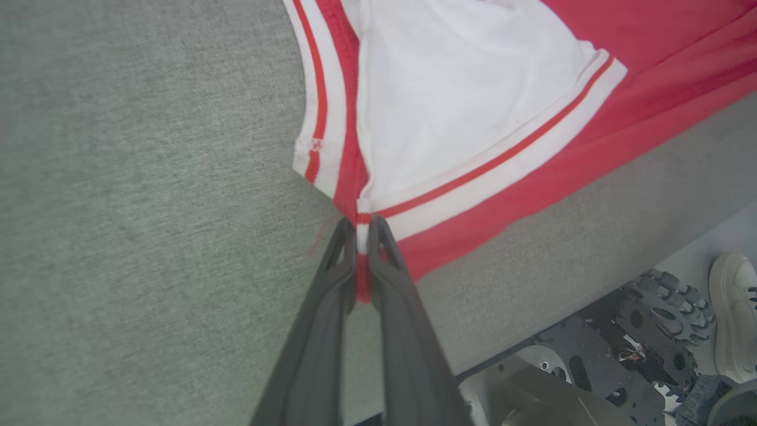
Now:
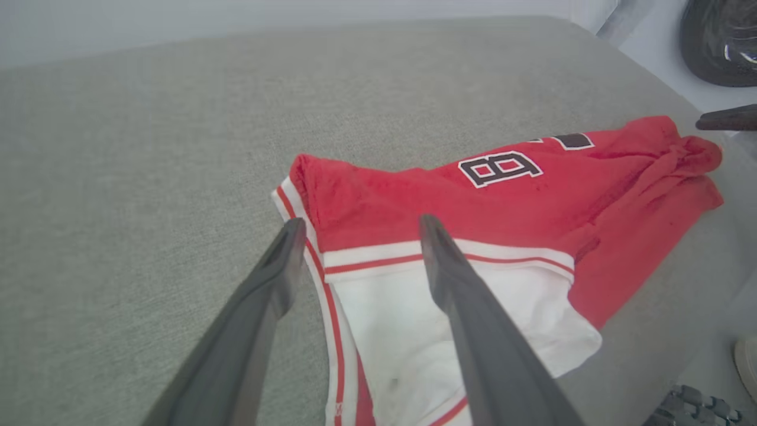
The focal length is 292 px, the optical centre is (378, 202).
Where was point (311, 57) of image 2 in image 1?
out of view
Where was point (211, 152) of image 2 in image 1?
out of view
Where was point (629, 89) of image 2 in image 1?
out of view
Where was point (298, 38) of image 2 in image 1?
out of view
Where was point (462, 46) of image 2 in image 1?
out of view
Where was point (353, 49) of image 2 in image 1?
out of view
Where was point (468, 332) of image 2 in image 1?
on the gripper
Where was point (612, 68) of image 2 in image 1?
out of view
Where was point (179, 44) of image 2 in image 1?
out of view
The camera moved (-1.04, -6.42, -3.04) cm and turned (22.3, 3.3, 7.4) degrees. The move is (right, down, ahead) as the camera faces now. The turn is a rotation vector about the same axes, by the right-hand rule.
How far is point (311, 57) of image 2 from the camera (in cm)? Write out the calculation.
In image 1: out of view, so can't triangulate
Depth ≈ 31.5 cm
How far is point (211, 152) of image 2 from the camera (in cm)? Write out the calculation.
In image 1: out of view, so can't triangulate
Depth ≈ 22.1 cm
